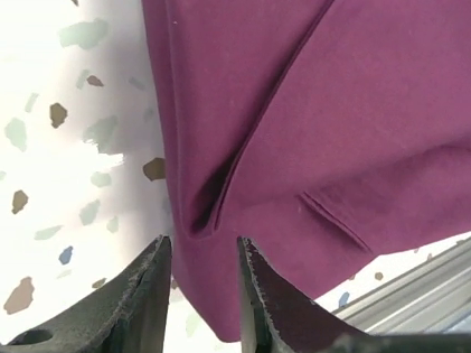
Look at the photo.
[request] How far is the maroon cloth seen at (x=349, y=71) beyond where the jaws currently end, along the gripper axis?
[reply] 90 mm
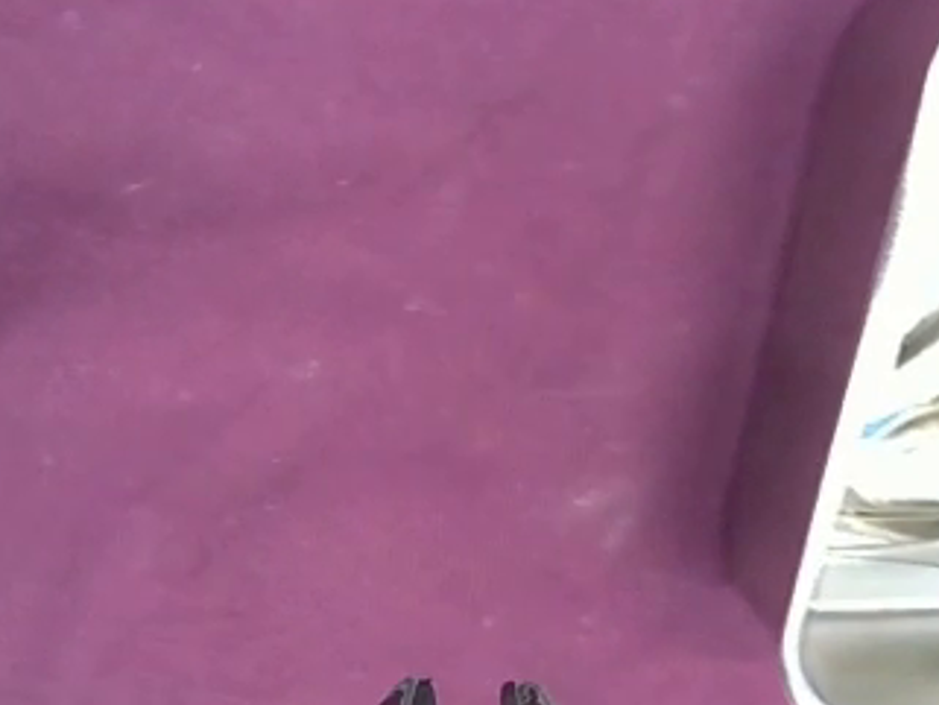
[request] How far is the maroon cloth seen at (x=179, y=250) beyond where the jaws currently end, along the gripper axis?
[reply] 89 mm
